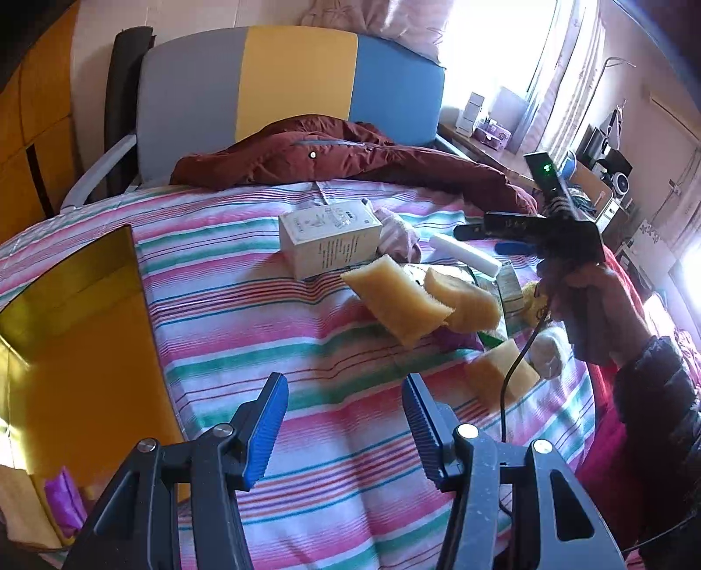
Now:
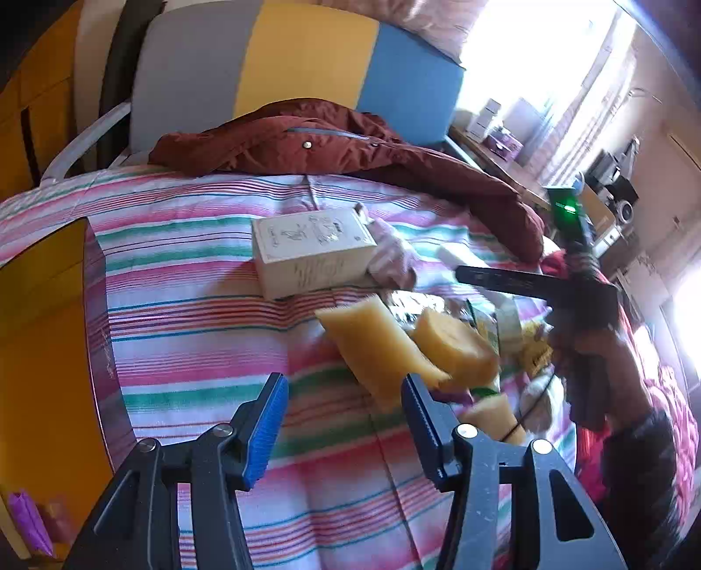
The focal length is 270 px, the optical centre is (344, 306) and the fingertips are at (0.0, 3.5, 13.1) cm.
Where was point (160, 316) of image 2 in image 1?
[205, 300]
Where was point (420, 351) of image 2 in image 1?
[430, 294]
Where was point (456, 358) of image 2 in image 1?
[460, 300]
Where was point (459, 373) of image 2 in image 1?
[466, 312]
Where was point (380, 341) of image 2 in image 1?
[396, 289]
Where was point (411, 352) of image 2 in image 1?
[422, 296]
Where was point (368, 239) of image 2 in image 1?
[376, 221]
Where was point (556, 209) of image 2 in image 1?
[535, 171]
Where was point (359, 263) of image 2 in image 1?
[370, 243]
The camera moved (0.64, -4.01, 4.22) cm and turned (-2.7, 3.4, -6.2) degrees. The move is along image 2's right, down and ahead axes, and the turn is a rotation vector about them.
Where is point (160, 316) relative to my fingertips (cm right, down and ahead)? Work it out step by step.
In image 1: (205, 300)
Lens distortion: too large to triangulate
Estimated depth ≈ 18.5 cm
Right of the camera ≈ -15.1 cm
Down from the camera ≈ 0.8 cm
Offset = (right, down, depth) − fingertips = (-15.1, 0.8, 18.5) − (0.0, 3.5, 13.1) = (-15.1, -2.7, 5.4) cm
Would closing now pinch that exact spot? no
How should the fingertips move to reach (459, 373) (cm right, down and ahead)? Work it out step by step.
In image 1: (466, 312)
Lens distortion: small
Without the rotation = (466, 312) rotated by (2.7, -3.4, 6.2) degrees = (446, 311)
Shift in y = 311 − 373 = -62 px
Pixels from centre = 311 − 306 = 5 px
Depth = (focal length × move down − pixels from centre × move ahead) ÷ shift = (270 × (-4.01) − 5 × 4.22) ÷ (-62) = (-1082.7 − 21.1) ÷ (-62) = -1103.8 ÷ (-62) = 17.8 cm
Right of the camera ≈ 8.3 cm
Down from the camera ≈ 4.8 cm
Offset = (right, down, depth) − fingertips = (8.3, 4.8, 17.8) − (0.0, 3.5, 13.1) = (8.3, 1.3, 4.7) cm
Would closing now pinch that exact spot? no
